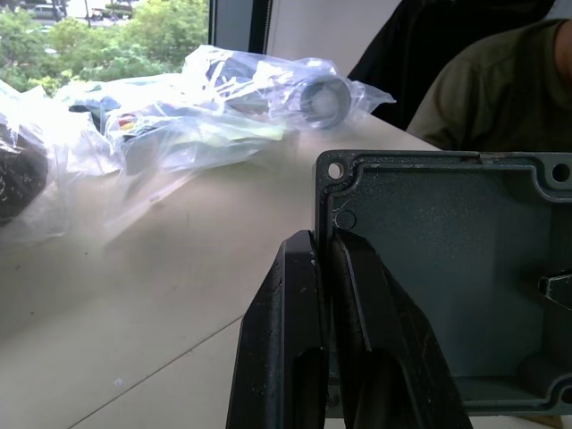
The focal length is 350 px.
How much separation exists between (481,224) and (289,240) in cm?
6.0

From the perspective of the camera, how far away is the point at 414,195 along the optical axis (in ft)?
0.334

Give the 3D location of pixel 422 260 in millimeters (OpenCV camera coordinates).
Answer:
(40, 14, 104)

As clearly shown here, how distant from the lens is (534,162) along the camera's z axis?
0.306 feet

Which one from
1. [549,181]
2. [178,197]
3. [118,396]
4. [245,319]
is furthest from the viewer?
[178,197]

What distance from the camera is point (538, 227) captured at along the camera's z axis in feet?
0.341

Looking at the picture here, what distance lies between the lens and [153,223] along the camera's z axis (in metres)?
0.307

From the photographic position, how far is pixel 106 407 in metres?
0.192

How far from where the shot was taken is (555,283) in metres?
0.106

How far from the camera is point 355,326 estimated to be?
6.1 cm

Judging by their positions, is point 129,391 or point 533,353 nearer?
point 533,353

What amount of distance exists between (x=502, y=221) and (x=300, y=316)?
0.076 metres

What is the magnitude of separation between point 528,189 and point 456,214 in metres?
0.020

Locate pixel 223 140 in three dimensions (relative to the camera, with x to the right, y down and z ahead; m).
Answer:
(-0.068, -0.079, 0.385)

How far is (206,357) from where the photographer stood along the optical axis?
22.5 centimetres

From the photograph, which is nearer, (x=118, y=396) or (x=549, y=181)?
(x=549, y=181)

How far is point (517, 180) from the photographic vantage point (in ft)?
0.314

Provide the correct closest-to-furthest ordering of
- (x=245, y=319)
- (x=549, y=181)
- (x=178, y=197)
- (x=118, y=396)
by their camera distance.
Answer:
(x=245, y=319), (x=549, y=181), (x=118, y=396), (x=178, y=197)

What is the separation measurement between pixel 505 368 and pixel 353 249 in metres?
0.072

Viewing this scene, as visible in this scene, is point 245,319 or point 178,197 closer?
point 245,319

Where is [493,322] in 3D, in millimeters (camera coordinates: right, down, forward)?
(63, 33, 106)

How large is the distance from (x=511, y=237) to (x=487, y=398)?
0.047 metres

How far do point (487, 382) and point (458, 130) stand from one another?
0.683 m
